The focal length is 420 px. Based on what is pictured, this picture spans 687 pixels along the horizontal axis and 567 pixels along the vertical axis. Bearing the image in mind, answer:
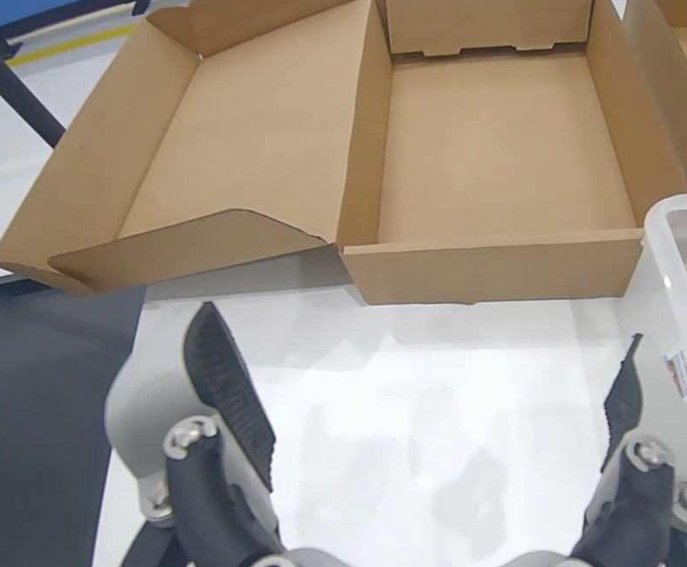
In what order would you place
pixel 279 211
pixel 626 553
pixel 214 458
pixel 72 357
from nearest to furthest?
pixel 626 553, pixel 214 458, pixel 279 211, pixel 72 357

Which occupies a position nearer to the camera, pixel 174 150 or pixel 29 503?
pixel 29 503

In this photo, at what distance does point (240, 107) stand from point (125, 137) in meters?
0.10

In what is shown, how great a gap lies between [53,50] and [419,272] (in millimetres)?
1180

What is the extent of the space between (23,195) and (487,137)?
663 mm

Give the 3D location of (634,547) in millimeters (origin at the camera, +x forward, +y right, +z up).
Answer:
(58, 48, -43)

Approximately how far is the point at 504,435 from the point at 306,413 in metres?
0.13

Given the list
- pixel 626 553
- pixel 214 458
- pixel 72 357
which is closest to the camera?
pixel 626 553

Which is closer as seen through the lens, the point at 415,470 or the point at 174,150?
the point at 415,470

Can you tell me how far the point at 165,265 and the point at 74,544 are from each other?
203mm

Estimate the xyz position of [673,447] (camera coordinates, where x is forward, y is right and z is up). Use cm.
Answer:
(7.4, 6.9, -3.4)

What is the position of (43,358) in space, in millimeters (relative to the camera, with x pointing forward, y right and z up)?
(398, -271, -68)

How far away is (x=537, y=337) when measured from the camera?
26.1 cm

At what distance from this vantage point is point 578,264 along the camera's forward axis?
0.23 metres

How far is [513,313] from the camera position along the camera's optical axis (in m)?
0.28

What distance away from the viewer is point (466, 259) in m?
0.24

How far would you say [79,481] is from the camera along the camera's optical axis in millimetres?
313

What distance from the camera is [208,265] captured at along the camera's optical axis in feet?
0.93

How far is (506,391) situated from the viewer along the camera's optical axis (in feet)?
0.81

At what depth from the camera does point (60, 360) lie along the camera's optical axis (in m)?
0.39

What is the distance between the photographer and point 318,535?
0.23 m

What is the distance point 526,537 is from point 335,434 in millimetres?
127

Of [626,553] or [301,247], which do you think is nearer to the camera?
[626,553]
